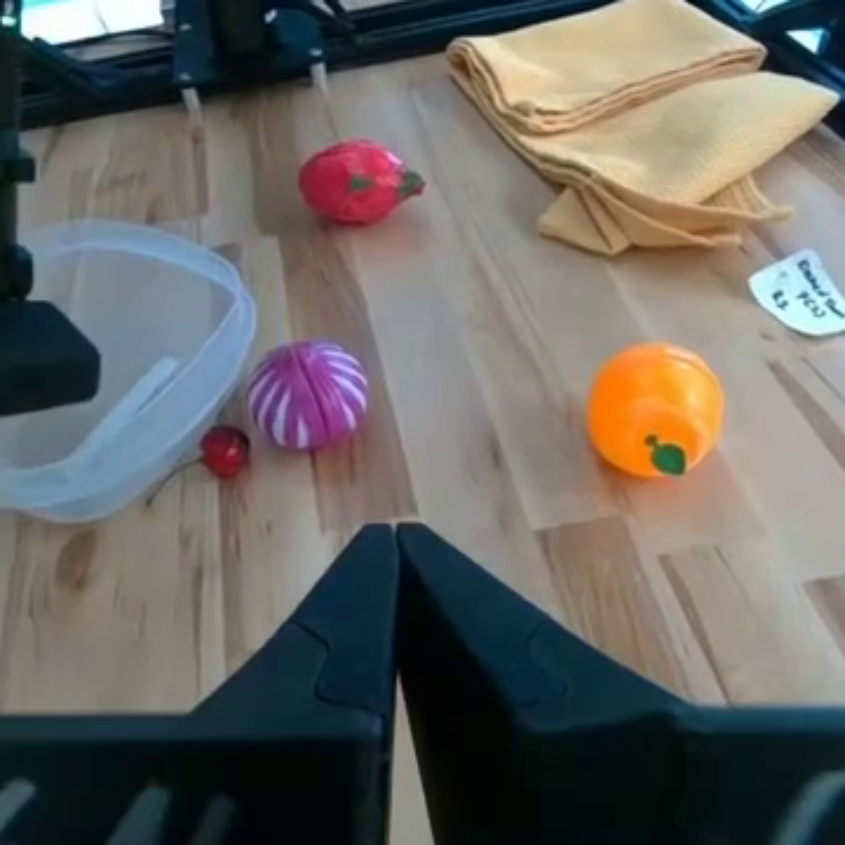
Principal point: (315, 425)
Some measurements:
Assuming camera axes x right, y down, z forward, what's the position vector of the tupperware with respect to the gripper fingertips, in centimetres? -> [-7.3, -6.3, 21.3]
